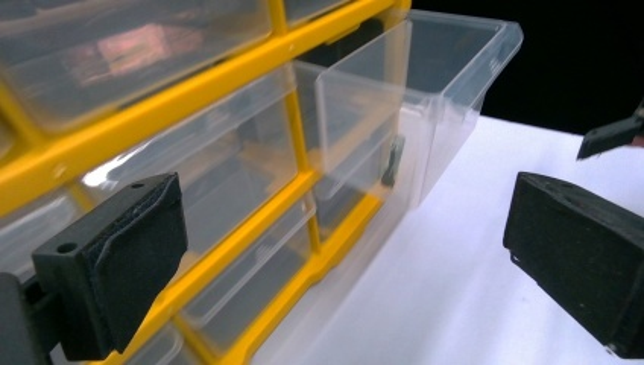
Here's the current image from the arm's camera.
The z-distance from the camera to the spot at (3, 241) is 4.2 in.
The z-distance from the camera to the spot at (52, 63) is 4.2 in.
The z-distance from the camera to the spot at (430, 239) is 13.1 in.
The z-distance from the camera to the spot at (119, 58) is 4.8 in.
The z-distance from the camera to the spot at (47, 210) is 4.5 in.
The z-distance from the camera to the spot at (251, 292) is 9.4 in.
